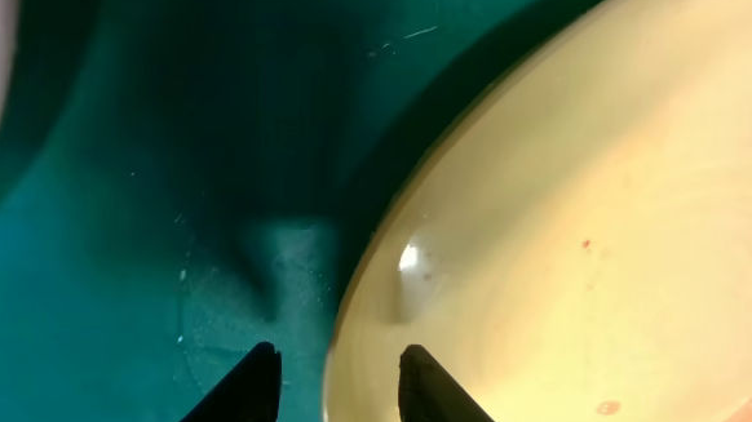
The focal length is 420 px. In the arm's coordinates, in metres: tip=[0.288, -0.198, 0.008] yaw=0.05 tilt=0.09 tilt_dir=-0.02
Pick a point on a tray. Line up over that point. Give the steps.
Tray: at (119, 240)
Where the gripper would land: (333, 329)
Error right in the image ~ -0.046 m
Error up in the image ~ 0.027 m
Image right, in the arm's axes = (cos(yaw), sin(yaw)) = (cos(0.05), sin(0.05)) = (0.999, 0.050)
Image up, in the arm's axes = (-sin(yaw), cos(yaw)) = (-0.050, 0.999)
Move = error right * image right + error up * image up = -0.046 * (0.999, 0.050) + 0.027 * (-0.050, 0.999) = (-0.047, 0.025) m
New position = tip + move = (0.288, -0.198) + (-0.047, 0.025) = (0.241, -0.173) m
Length of the move = sqrt((-0.047)**2 + 0.025**2) = 0.053 m
Lined up already (within 0.02 m)? 0.053 >= 0.02, so no
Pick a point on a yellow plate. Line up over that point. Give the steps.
Yellow plate: at (547, 240)
Where the gripper would land: (333, 329)
Error right in the image ~ 0.052 m
Error up in the image ~ 0.023 m
Image right, in the arm's axes = (cos(yaw), sin(yaw)) = (cos(0.05), sin(0.05)) = (0.999, 0.050)
Image up, in the arm's axes = (-sin(yaw), cos(yaw)) = (-0.050, 0.999)
Move = error right * image right + error up * image up = 0.052 * (0.999, 0.050) + 0.023 * (-0.050, 0.999) = (0.051, 0.026) m
New position = tip + move = (0.288, -0.198) + (0.051, 0.026) = (0.339, -0.172) m
Length of the move = sqrt(0.051**2 + 0.026**2) = 0.057 m
Lined up already (within 0.02 m)? 0.057 >= 0.02, so no
